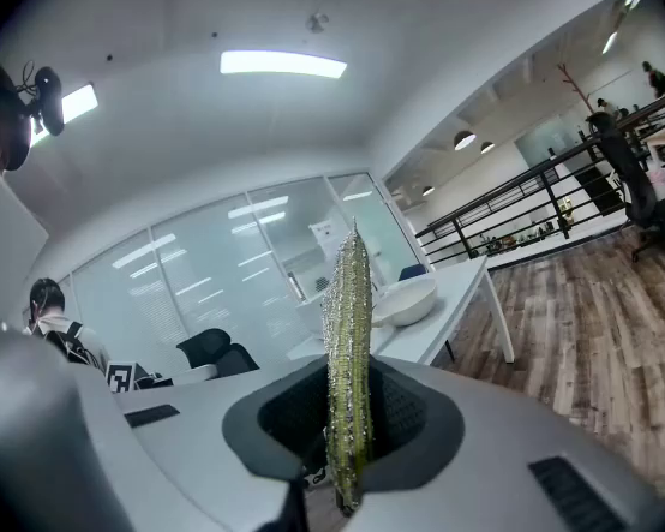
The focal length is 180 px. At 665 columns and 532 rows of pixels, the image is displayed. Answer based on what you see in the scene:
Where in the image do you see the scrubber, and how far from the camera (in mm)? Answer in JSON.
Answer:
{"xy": [348, 316], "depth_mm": 92}

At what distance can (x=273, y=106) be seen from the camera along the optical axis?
163.2 cm

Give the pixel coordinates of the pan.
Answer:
[407,304]

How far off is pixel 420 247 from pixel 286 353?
257.3 centimetres

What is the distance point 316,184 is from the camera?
234.6cm

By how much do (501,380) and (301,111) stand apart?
3236mm

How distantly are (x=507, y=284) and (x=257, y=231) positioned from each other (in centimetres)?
291.1

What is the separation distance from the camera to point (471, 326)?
1427 millimetres

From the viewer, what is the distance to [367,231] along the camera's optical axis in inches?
102.61

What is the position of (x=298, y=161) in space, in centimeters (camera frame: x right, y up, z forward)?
(-48.7, 142.6, 228.0)

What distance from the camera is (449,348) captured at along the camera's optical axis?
1.219m

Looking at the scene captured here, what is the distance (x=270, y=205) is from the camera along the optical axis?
79.47 inches

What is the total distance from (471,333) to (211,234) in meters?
2.687

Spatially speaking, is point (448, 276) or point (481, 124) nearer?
point (448, 276)

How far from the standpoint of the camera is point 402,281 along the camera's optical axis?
1384mm

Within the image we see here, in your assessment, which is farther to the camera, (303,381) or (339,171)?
(339,171)

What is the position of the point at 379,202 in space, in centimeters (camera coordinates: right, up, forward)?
(77.4, 105.4, 283.6)

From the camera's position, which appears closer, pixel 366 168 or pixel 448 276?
pixel 448 276

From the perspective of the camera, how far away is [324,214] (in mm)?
2288
